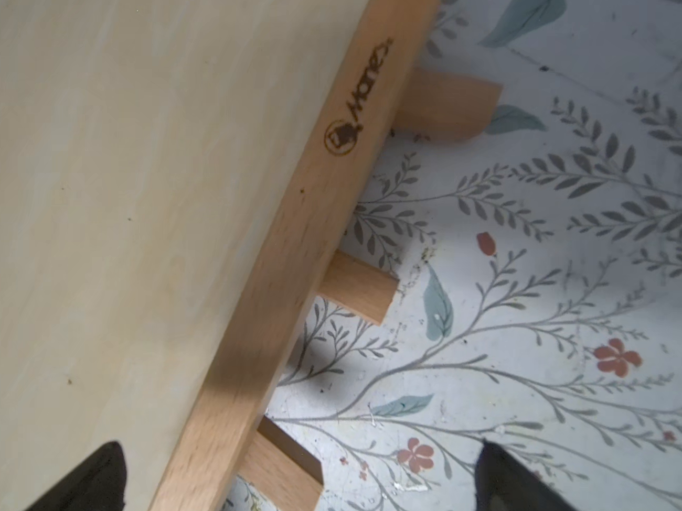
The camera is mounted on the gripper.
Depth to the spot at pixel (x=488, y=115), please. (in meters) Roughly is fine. 0.14 meters
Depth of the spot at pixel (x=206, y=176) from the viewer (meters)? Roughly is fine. 0.12 meters
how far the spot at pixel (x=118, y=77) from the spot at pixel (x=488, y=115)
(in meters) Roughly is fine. 0.14 meters
